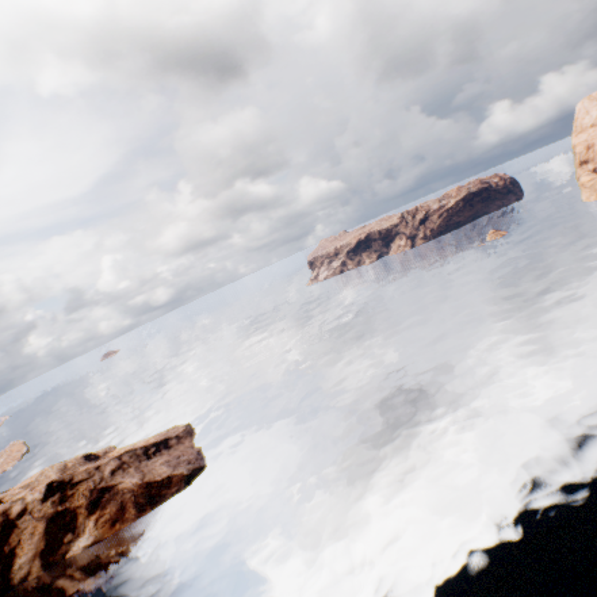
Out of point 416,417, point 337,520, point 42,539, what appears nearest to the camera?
point 337,520

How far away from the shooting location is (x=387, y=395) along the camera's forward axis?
6527 cm

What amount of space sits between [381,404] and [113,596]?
39.6 metres

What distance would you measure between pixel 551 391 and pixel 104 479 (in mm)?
62275

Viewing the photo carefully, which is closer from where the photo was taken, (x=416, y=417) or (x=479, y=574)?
(x=479, y=574)

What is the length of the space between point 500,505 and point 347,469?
19.0m

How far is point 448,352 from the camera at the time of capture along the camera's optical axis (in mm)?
69866

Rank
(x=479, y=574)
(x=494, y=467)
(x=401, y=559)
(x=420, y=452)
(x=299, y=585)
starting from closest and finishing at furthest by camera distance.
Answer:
1. (x=479, y=574)
2. (x=401, y=559)
3. (x=299, y=585)
4. (x=494, y=467)
5. (x=420, y=452)

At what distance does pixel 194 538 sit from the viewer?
53.3 metres

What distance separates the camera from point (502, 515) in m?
36.4

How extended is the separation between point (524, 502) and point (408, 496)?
431 inches

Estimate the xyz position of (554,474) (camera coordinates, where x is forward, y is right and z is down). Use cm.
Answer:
(3789, 2229, 1533)

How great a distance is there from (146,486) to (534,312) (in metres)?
65.9

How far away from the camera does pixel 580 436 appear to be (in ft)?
133

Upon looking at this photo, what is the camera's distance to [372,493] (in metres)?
46.3

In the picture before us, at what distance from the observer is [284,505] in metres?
51.2

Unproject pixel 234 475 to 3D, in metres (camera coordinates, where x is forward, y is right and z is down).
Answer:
(63.22, -9.03, 25.36)

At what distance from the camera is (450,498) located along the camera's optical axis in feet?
134

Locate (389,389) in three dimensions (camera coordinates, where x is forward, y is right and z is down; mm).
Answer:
(67108, 14030, 14014)

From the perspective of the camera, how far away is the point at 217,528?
174 feet

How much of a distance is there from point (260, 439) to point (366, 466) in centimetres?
2413

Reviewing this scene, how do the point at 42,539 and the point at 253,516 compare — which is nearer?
the point at 253,516

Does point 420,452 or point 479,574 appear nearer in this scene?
point 479,574
